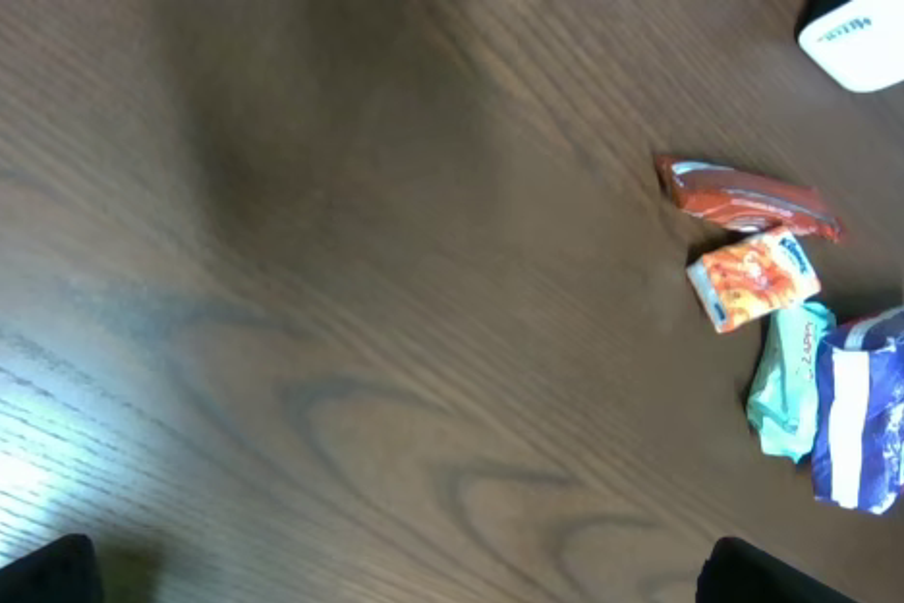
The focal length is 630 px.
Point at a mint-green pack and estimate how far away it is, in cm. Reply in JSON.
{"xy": [783, 406], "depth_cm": 44.7}
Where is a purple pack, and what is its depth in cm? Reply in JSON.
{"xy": [881, 437], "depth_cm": 43.3}
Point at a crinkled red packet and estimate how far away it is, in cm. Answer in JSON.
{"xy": [752, 203], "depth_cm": 41.8}
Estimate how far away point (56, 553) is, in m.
0.085
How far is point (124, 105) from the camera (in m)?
0.306
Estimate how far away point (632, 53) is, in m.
0.411
